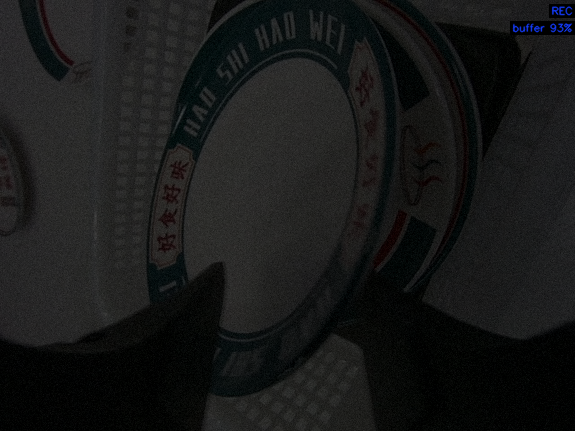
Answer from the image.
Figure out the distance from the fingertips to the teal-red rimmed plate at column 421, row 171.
0.075 m.
